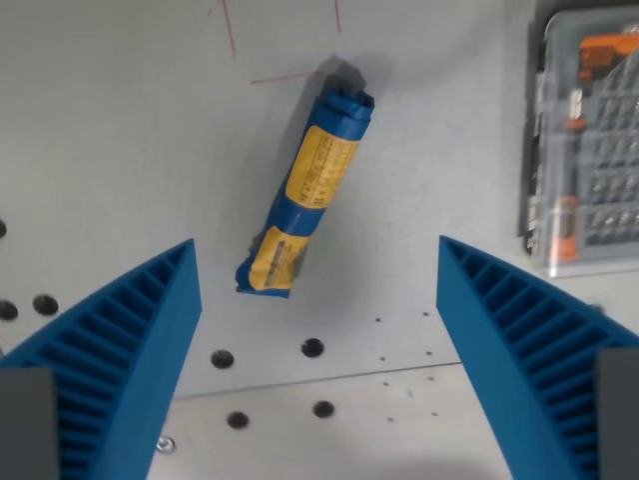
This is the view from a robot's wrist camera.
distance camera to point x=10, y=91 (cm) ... 37.3
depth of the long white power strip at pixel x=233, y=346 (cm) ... Not in this picture
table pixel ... x=119, y=150
